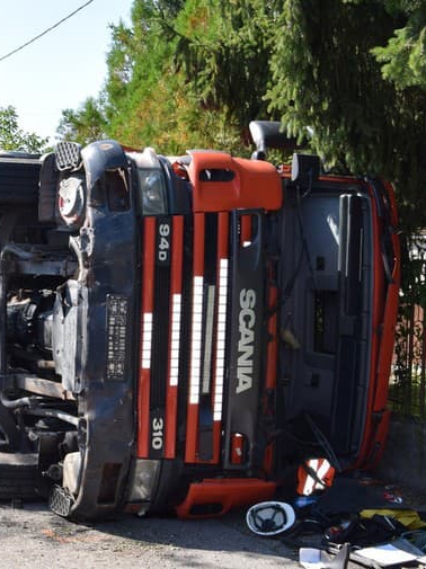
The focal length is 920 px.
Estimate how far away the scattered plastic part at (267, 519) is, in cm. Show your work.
Opposite edges: (245, 519), (297, 519)
True size ≈ 34.4 cm
Size in pixels = 297 − 245 = 52 px
Distance = focal length × true size / size in pixels = 920 × 34.4 / 52 = 608.6 cm
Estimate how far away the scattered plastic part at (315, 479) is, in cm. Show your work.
Opposite edges: (296, 477), (334, 477)
True size ≈ 25.8 cm
Size in pixels = 334 − 296 = 38 px
Distance = focal length × true size / size in pixels = 920 × 25.8 / 38 = 624.6 cm
